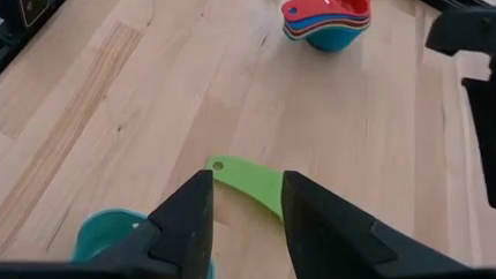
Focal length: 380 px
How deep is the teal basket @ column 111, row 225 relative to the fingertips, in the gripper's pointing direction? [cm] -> 14.7cm.
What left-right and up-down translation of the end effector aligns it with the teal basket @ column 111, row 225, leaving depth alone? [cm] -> 8.7cm left, 12.2cm down.
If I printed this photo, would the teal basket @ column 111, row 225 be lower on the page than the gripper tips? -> Yes.
